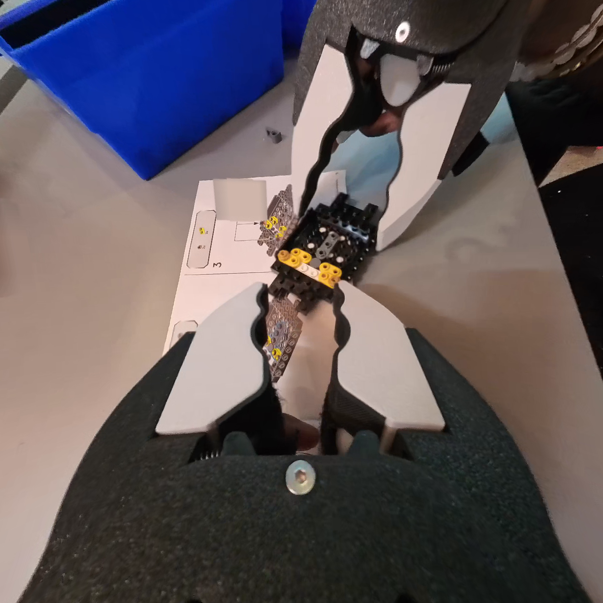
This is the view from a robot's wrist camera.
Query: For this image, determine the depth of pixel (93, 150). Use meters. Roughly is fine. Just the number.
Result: 0.26
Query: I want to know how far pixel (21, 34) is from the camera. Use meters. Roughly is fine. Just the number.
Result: 0.21
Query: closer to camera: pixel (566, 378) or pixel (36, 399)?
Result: pixel (566, 378)
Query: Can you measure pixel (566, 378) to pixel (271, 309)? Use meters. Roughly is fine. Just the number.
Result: 0.17
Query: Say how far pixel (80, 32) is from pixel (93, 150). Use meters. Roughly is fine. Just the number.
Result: 0.15
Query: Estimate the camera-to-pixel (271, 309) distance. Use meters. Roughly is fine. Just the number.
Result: 0.17
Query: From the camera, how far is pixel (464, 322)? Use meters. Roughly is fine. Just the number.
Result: 0.16
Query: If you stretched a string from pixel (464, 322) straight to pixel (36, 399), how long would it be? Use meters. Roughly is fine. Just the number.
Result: 0.28
